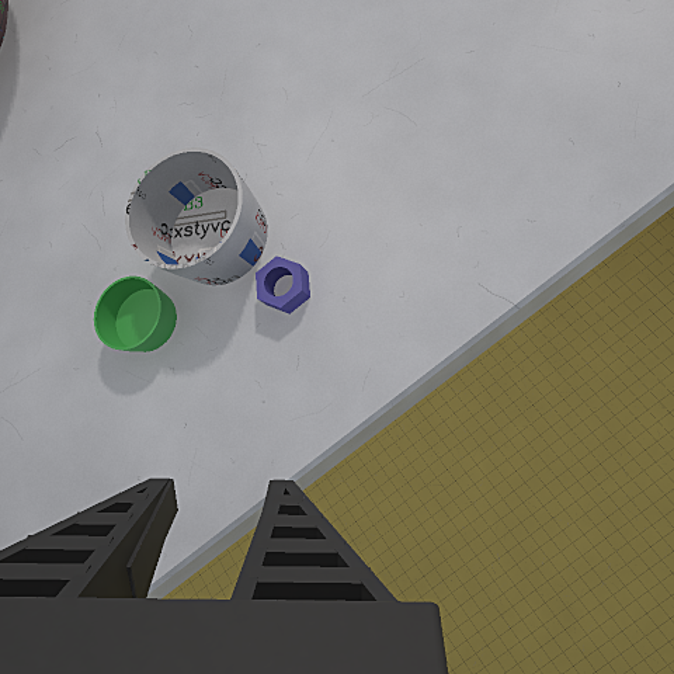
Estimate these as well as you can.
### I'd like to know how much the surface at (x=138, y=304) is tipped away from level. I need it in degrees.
~0°

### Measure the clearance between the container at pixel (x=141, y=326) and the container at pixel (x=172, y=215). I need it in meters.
~0.009 m

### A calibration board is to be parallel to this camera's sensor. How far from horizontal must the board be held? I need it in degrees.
~21°

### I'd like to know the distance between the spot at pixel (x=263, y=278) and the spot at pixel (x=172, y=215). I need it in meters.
~0.056 m

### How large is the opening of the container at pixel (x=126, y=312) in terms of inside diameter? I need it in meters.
~0.030 m

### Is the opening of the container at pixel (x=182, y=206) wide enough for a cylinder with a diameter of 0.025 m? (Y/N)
Y

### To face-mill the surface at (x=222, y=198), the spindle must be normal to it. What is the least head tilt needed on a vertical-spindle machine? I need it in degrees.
~0°

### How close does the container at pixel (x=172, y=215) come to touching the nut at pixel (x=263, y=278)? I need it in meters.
~0.008 m

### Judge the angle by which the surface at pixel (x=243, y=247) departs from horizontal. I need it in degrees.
~84°

